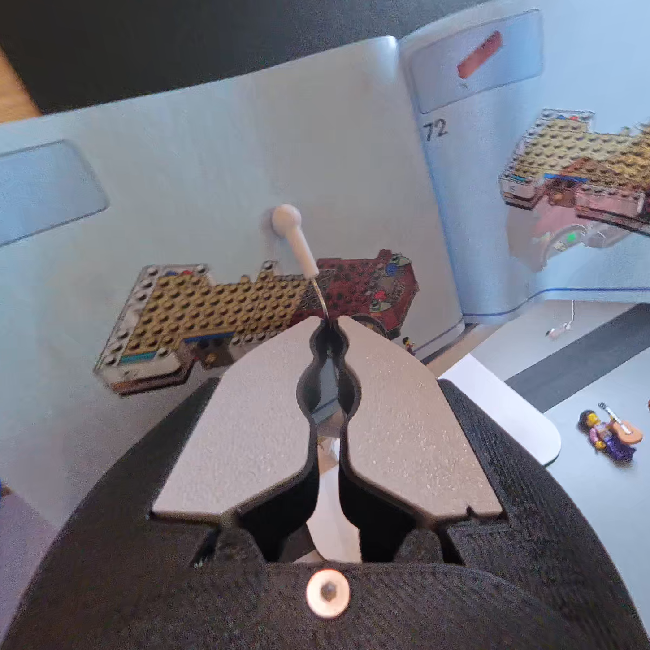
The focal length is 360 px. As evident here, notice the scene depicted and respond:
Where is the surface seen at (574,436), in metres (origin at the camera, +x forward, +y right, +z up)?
(0.299, 0.213, -0.097)

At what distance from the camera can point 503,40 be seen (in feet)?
0.514

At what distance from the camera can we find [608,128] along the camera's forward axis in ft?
0.489

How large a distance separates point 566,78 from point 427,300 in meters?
0.104

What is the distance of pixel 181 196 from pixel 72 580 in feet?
0.317

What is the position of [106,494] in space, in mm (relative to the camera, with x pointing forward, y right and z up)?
(65, -40, -32)

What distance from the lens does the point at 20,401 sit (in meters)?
0.095

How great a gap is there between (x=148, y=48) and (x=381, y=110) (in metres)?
0.079

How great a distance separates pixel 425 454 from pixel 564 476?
27.8 centimetres

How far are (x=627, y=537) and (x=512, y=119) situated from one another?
275 millimetres

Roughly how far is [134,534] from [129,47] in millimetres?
127

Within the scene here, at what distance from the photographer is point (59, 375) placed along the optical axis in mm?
99

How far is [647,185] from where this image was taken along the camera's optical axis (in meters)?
0.146

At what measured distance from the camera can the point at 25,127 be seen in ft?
0.299

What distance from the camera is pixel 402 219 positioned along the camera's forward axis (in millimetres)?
157

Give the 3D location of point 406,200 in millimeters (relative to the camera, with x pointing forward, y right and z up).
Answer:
(157, 35, 52)

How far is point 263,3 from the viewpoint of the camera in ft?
0.418

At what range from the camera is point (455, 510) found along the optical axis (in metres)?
0.062
